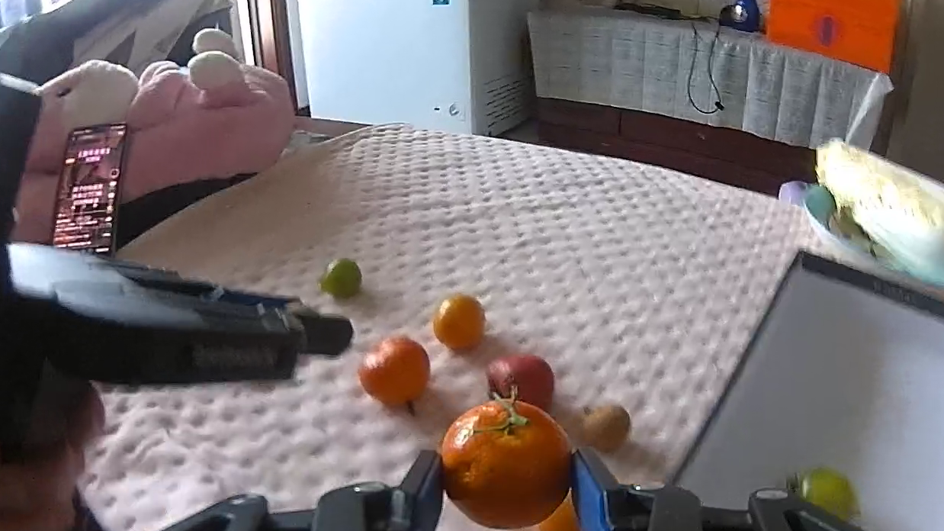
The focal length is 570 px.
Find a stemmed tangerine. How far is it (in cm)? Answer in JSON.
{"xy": [505, 464], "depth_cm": 13.4}
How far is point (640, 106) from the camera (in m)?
1.797
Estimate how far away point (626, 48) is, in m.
1.699
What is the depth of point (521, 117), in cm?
216.6
